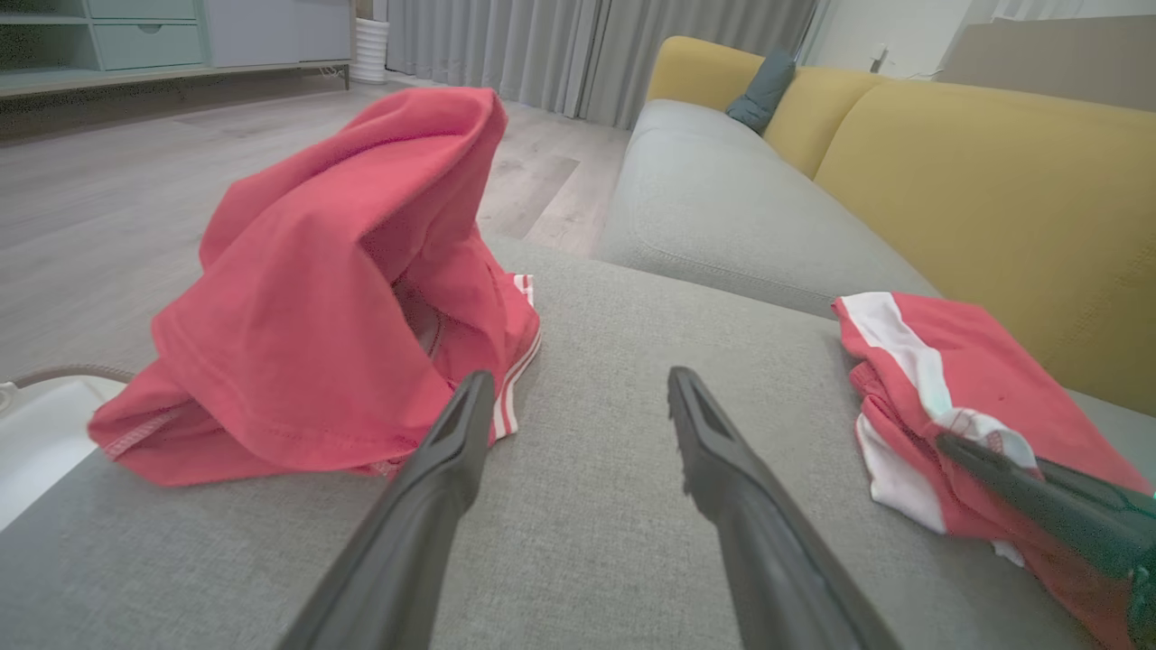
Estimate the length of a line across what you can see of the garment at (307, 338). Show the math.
Real size ≈ 13.4 cm
Edges: (279, 163), (329, 470)
Apparent size = √((329 - 279)² + (470 - 163)²) = 311 px
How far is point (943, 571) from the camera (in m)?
0.217
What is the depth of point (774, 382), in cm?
31.8
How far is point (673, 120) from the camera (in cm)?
170.6
